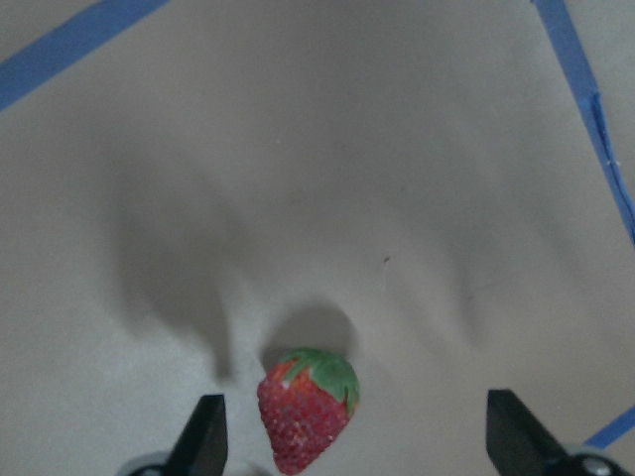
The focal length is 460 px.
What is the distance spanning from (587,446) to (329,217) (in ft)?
0.493

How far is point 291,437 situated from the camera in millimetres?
144

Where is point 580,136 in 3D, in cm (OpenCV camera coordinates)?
(9.4, -3.7, 16.5)

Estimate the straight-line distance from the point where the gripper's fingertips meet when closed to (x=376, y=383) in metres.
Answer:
0.014

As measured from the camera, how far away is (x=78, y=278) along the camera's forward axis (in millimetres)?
142

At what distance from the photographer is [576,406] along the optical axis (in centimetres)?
19.0

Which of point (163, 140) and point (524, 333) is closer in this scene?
point (163, 140)

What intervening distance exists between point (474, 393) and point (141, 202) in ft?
0.460

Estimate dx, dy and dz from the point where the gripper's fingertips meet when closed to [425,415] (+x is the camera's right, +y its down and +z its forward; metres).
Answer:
(0.029, 0.009, 0.016)

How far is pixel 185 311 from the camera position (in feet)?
0.493

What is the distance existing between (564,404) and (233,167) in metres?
0.162

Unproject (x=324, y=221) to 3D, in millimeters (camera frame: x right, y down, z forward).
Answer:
(2, -6, 153)

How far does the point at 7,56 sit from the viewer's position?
12.6cm

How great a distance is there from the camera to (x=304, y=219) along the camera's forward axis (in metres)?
0.152

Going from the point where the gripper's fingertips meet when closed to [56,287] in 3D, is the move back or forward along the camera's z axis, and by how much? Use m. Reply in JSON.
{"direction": "back", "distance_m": 0.020}

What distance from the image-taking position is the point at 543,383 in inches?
7.24

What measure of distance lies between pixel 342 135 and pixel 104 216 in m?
0.078

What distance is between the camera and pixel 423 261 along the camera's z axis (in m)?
0.163

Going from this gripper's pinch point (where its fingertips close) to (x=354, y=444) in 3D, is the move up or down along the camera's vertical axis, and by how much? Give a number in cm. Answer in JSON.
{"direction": "down", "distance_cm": 1.9}

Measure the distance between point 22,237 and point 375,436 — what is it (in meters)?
0.138

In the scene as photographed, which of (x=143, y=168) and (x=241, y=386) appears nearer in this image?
(x=143, y=168)

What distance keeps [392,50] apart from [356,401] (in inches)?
4.46

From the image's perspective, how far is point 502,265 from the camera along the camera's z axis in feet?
0.556

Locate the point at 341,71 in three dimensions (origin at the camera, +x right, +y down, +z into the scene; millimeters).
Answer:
(7, -53, 144)
